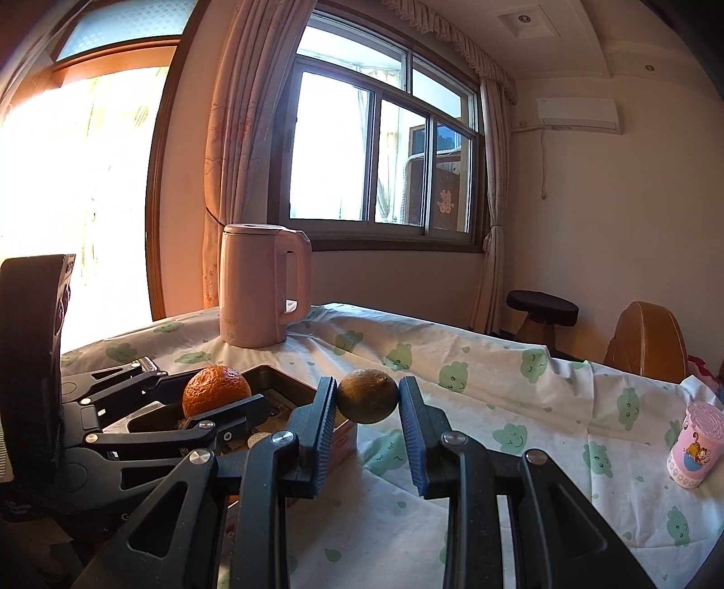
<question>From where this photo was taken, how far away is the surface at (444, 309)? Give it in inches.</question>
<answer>It's 81.9 in away.</answer>
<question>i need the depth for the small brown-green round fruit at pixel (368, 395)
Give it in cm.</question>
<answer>I'd estimate 10.9 cm.</answer>
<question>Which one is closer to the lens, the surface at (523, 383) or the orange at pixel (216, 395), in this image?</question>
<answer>The orange at pixel (216, 395), it seems.</answer>
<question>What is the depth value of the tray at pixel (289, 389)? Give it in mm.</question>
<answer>I'd estimate 319 mm.</answer>
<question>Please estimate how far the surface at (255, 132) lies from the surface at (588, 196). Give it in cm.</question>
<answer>It comes to 240.5 cm.</answer>
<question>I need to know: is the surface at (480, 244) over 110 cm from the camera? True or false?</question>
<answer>True</answer>
